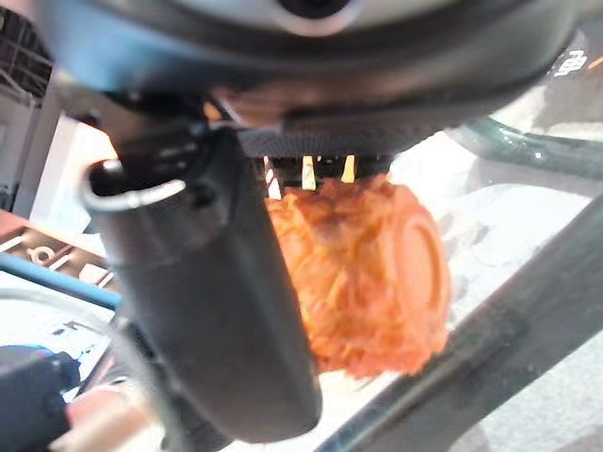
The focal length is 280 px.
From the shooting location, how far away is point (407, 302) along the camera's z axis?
0.098 meters

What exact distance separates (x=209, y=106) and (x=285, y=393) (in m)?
0.070

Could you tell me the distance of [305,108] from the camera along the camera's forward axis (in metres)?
0.050

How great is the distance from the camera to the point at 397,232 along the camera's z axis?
9.9 cm

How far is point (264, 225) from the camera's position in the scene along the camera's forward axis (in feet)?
0.203

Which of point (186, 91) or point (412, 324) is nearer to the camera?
point (186, 91)

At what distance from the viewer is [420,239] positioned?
10.7 centimetres

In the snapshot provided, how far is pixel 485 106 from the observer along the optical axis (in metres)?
0.052

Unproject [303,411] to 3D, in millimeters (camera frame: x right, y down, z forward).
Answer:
(1, 50, 81)

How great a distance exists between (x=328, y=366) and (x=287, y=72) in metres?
0.090

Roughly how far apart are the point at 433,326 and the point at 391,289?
0.028m

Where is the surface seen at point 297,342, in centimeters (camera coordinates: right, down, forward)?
(-0.1, 2.7, 7.2)

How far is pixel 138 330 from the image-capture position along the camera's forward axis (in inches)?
7.48

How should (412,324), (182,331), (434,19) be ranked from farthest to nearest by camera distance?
1. (412,324)
2. (182,331)
3. (434,19)

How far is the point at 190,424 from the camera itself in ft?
0.607

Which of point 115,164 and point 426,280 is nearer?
point 115,164

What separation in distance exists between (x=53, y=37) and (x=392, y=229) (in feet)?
0.301

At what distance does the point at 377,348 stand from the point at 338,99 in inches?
3.18

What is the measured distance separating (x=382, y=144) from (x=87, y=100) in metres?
0.058

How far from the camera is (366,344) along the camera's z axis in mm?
96

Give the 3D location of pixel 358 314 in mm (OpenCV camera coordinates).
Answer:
(19, 26, 94)

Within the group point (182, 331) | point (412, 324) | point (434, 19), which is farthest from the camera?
point (412, 324)

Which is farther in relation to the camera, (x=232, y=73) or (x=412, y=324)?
(x=412, y=324)
